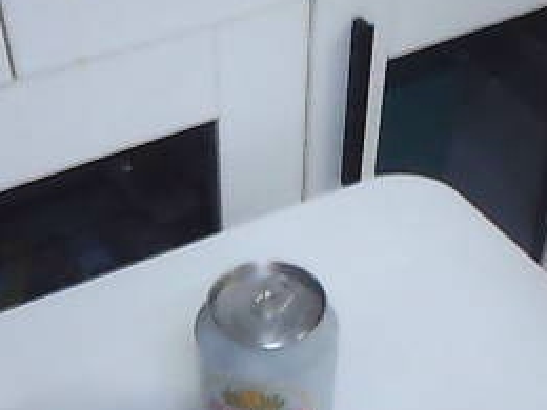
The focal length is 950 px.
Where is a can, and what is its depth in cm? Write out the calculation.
Location: (266, 333)
Endpoints: (200, 377), (333, 377)
Size in the image = 333 − 200 = 133 px
Real size ≈ 6.0 cm
Distance from the camera = focal length × real size / size in the image = 950 × 6.0 / 133 = 42.9 cm
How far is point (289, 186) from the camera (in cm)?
73.9
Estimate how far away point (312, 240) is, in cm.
63.5
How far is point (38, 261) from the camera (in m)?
0.634
